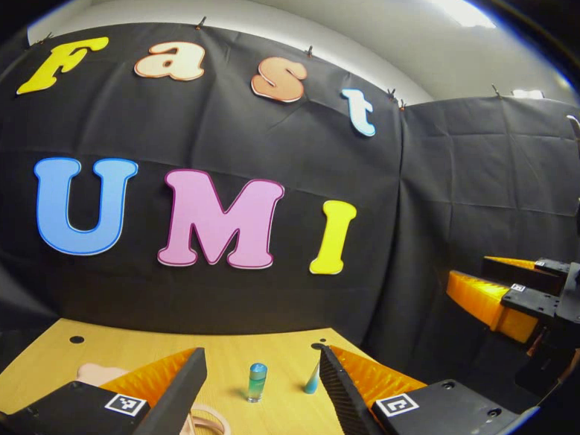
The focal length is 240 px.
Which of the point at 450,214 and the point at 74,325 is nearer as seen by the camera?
the point at 74,325

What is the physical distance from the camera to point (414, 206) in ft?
3.303

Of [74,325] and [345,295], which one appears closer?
[74,325]

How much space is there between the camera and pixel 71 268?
1.617 ft

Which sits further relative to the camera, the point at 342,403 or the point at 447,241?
the point at 447,241

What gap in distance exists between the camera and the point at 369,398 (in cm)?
6.8

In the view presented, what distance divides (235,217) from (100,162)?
1.541ft

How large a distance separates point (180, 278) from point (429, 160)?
1.189 meters

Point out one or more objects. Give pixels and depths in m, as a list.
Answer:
- pale blue tapered tube (313,379): 0.469 m
- small green-and-blue capped bottle (256,381): 0.395 m

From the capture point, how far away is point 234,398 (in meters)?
0.403

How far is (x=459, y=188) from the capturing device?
851mm

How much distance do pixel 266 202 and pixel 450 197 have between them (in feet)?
2.624

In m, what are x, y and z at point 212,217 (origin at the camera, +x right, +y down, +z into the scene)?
(-0.229, -0.004, 0.680)

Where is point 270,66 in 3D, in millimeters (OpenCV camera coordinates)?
(-54, -677, 760)

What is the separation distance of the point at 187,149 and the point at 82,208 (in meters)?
0.378

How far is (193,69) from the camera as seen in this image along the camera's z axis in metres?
0.624

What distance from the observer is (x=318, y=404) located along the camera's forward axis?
0.411m

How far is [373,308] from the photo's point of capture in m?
0.997
